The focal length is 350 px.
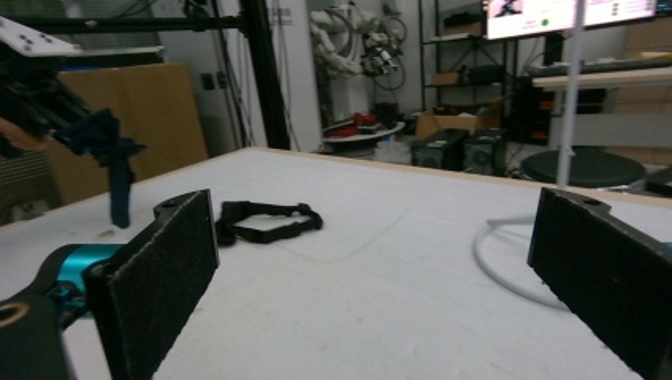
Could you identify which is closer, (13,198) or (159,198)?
(159,198)

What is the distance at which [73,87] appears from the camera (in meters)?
1.59

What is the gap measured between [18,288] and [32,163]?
7.964 ft

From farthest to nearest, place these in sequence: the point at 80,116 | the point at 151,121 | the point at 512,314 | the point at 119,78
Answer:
the point at 151,121
the point at 119,78
the point at 80,116
the point at 512,314

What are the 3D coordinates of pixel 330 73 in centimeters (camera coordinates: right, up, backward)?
(-5.5, 103.5, -308.5)

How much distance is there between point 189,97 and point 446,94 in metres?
2.30

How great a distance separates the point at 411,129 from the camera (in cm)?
334.6

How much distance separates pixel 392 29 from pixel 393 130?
1.08 meters

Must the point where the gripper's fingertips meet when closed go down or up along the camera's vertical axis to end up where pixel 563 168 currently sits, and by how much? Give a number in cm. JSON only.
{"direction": "up", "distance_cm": 2.1}

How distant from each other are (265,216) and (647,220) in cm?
38.3

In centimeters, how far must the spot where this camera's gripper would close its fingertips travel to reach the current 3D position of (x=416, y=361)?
13.5

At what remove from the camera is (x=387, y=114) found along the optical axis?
3.40 meters

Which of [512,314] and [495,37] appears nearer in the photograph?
[512,314]

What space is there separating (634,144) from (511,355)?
185.8cm

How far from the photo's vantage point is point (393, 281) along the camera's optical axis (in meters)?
0.27

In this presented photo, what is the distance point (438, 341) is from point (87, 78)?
199.0 centimetres

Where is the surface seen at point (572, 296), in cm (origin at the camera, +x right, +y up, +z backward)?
(5.5, -2.5, -8.0)

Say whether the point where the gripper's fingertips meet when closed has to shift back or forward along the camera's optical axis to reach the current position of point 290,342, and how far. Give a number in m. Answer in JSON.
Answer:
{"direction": "forward", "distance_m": 0.114}

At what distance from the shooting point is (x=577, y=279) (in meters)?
0.08

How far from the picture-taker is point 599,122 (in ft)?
5.13

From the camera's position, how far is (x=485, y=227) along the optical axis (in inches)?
13.03

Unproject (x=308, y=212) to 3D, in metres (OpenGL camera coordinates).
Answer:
(-0.032, -0.027, -0.397)

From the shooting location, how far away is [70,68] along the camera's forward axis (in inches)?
66.99

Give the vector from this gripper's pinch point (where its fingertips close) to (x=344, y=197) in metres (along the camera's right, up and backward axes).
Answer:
(0.002, -0.004, -0.334)

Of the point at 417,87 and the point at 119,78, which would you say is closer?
the point at 119,78

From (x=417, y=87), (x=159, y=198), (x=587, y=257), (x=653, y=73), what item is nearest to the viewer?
(x=587, y=257)

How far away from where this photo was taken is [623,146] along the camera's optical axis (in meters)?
1.63
